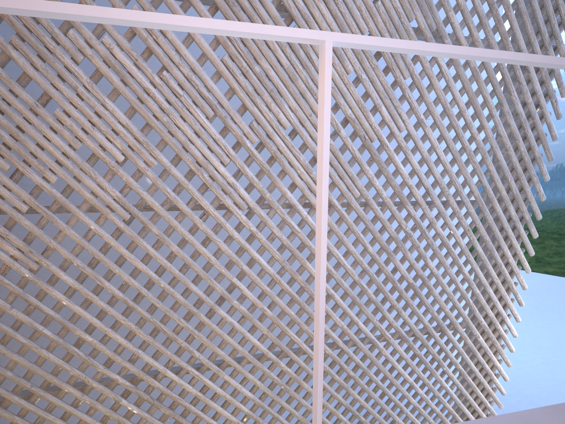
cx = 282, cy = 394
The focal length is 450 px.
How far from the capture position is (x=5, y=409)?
2.01m

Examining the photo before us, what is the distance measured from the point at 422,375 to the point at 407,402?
235 mm

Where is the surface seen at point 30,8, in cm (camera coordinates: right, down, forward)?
(-21, -33, 38)

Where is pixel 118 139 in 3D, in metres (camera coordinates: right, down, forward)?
(-0.64, -1.00, 1.78)

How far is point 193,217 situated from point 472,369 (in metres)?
2.16

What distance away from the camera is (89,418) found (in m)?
2.13

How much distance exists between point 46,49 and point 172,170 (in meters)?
0.55

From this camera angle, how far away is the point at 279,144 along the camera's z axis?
205cm

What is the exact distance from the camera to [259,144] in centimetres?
208

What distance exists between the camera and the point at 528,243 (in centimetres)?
295

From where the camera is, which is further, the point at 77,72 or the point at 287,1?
the point at 287,1

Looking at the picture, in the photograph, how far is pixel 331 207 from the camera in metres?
2.34

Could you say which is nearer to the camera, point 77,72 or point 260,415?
point 77,72

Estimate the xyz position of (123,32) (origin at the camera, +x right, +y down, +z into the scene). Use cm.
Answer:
(-94, -213, 268)

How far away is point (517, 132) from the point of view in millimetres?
2598

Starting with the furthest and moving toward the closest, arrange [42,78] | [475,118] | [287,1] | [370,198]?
[475,118], [370,198], [287,1], [42,78]

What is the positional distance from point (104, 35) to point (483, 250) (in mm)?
2589

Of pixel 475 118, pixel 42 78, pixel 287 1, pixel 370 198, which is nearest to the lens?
pixel 42 78

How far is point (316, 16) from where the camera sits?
6.34 feet

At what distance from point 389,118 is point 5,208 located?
1.78 m

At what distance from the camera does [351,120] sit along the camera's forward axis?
2160 mm

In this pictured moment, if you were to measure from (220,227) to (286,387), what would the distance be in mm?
902
